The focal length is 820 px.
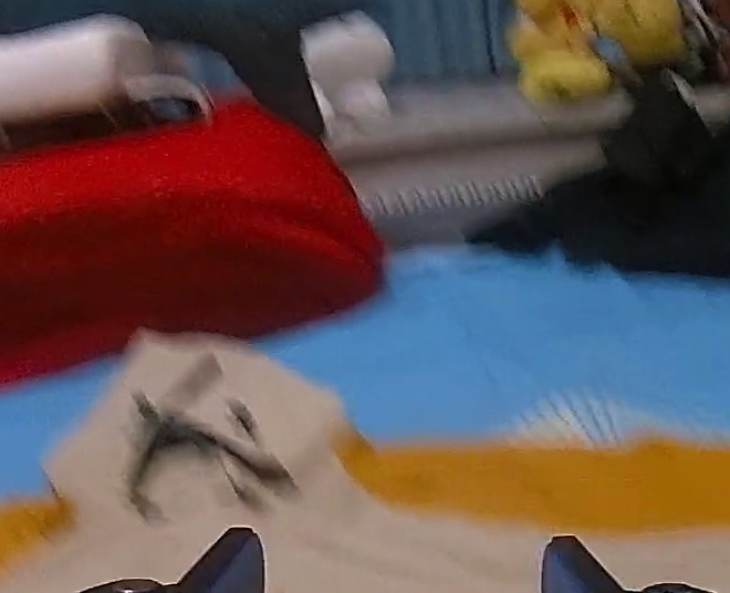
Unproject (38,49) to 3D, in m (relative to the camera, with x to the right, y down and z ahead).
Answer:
(-0.413, -0.316, 0.959)

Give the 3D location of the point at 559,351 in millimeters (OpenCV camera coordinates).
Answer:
(202, 56, 847)

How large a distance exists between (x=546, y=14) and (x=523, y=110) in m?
0.239

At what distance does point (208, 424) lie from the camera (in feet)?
2.297

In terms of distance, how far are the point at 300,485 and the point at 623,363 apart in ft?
1.185

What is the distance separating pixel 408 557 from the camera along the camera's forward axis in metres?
0.553

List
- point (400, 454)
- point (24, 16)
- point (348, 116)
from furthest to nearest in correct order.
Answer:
point (348, 116) → point (24, 16) → point (400, 454)

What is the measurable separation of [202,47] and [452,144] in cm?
52.0

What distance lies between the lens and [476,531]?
566mm

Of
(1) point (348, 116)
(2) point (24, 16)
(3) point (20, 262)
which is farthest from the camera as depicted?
(1) point (348, 116)

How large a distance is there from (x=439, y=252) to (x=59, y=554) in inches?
29.46

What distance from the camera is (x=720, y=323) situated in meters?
0.848

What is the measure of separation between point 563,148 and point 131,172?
82.0 cm

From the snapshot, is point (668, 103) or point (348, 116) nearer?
point (668, 103)

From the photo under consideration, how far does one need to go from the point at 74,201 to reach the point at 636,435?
633 millimetres

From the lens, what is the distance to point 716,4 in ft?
4.956

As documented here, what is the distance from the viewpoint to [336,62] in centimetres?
144.2

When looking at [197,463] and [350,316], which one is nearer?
[197,463]

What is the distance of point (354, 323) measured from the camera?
98.7cm

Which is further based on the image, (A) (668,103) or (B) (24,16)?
(A) (668,103)

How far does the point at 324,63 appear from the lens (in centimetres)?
143.7

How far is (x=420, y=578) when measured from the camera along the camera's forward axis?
52.5 cm

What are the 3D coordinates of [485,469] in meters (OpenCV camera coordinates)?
(0.093, 0.135, 0.632)
